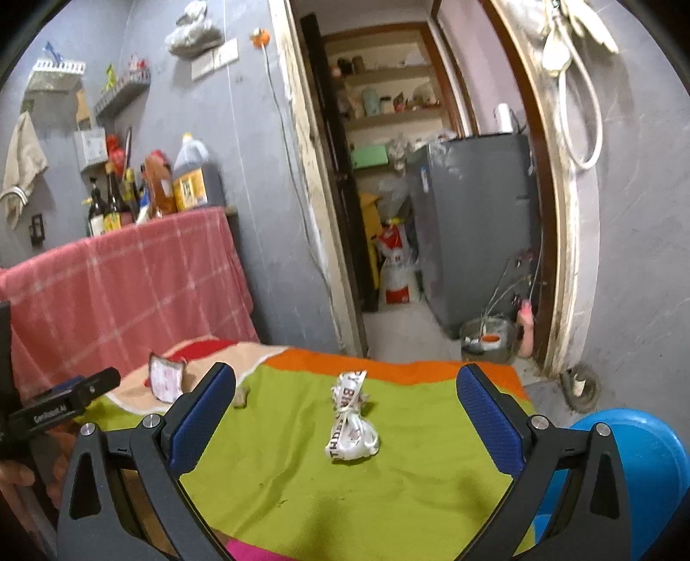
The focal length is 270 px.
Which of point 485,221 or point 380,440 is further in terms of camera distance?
point 485,221

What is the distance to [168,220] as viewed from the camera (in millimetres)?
408

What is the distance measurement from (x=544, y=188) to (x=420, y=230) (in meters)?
0.715

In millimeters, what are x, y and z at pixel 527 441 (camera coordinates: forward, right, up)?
(55, 56, -46)

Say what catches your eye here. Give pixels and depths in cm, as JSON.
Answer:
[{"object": "knotted white ribbon", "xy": [350, 421], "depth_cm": 20.9}]

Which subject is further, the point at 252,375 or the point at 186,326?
the point at 186,326

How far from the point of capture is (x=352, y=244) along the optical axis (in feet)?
4.771

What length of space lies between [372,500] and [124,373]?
36.6cm

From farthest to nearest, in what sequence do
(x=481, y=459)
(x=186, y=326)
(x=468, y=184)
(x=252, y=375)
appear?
(x=468, y=184), (x=186, y=326), (x=252, y=375), (x=481, y=459)

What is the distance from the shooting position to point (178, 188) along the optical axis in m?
0.571

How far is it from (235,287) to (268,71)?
23.19 inches

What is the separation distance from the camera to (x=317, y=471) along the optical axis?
187 mm

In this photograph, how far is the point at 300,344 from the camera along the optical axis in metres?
0.768

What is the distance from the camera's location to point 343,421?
212mm

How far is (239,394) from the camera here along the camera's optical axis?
28.0 centimetres

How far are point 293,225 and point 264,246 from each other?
100 millimetres

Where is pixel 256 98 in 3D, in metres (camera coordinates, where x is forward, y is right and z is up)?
(0.545, -0.227, 0.504)

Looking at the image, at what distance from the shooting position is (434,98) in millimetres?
1486
